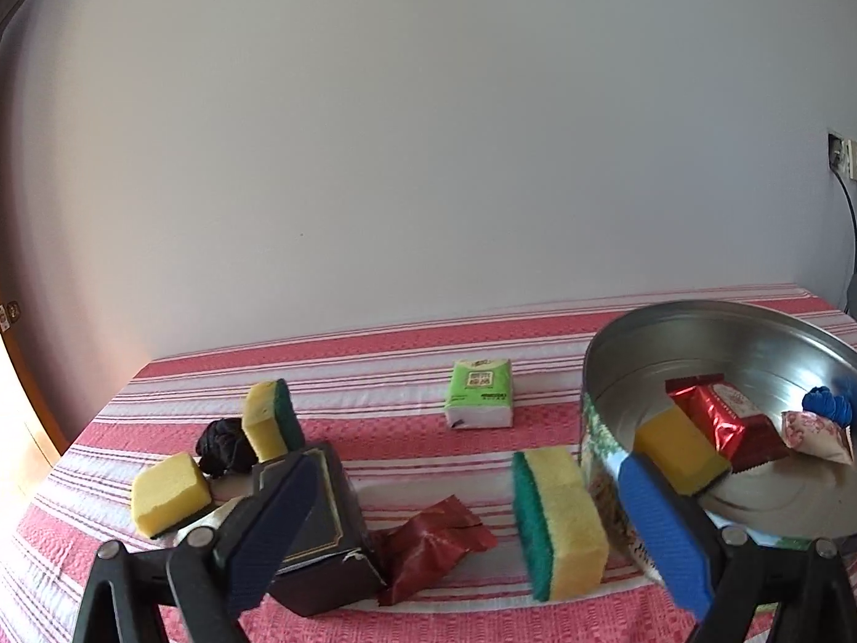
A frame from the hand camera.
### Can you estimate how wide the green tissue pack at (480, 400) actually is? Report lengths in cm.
~5.1 centimetres

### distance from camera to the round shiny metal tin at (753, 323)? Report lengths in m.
~0.282 metres

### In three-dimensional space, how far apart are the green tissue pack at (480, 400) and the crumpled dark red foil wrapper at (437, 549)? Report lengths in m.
~0.128 metres

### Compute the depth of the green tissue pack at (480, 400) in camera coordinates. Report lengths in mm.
~277 millimetres

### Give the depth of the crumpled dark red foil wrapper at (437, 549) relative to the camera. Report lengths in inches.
~6.5 inches

